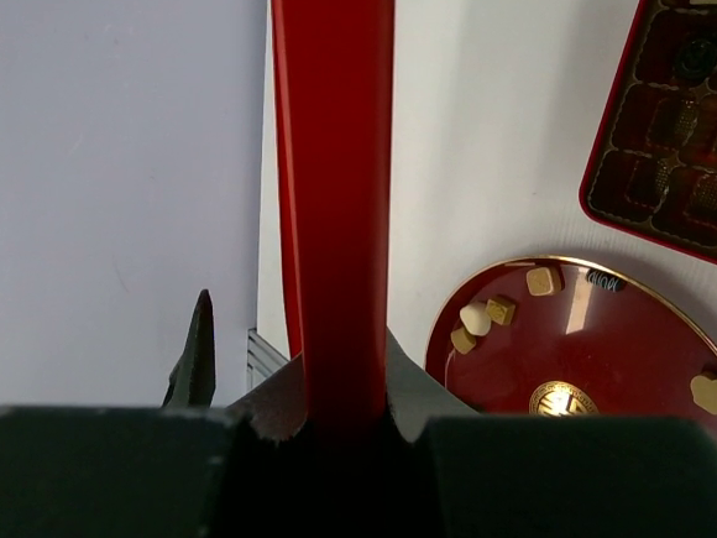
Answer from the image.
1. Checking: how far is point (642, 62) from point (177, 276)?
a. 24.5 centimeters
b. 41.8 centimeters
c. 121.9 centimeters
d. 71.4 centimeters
d
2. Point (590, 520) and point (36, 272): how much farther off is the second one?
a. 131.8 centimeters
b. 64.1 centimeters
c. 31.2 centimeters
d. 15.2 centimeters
b
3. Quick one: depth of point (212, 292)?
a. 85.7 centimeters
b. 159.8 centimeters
a
